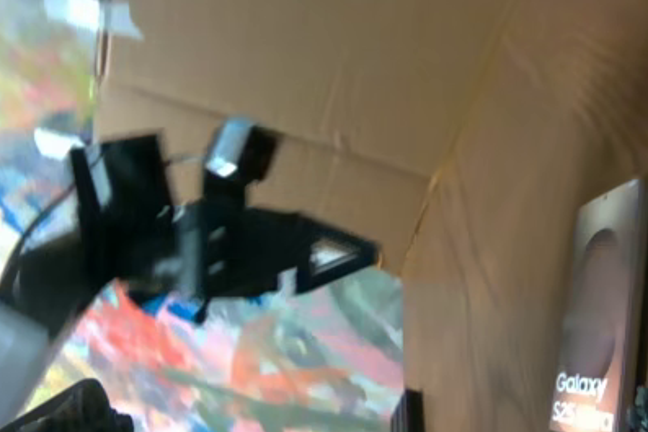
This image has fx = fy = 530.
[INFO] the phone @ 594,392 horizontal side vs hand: right
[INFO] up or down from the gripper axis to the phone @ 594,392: down
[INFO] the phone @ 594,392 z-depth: 304 mm
